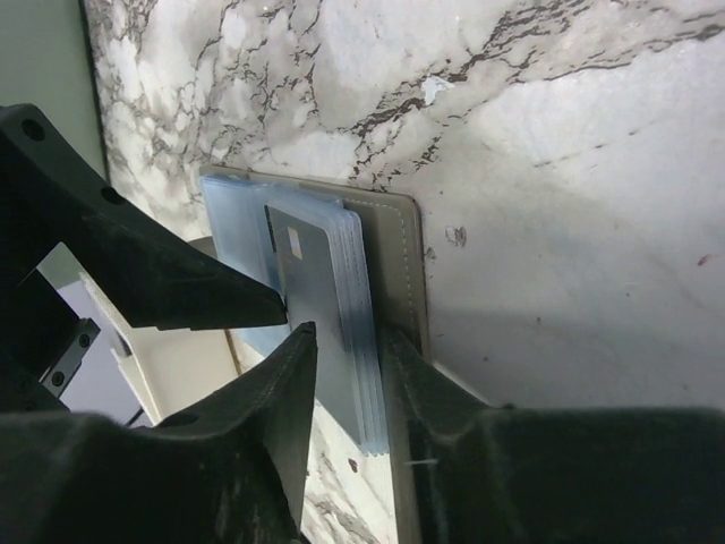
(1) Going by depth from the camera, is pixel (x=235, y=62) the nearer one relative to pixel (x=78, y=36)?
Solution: Yes
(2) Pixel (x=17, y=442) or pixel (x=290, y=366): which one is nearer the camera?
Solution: pixel (x=17, y=442)
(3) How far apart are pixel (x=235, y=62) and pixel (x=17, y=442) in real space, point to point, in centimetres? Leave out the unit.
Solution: 18.2
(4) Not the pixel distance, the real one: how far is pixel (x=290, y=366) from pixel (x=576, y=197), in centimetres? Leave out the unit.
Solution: 7.4
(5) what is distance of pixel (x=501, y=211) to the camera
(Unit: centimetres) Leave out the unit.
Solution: 10.6
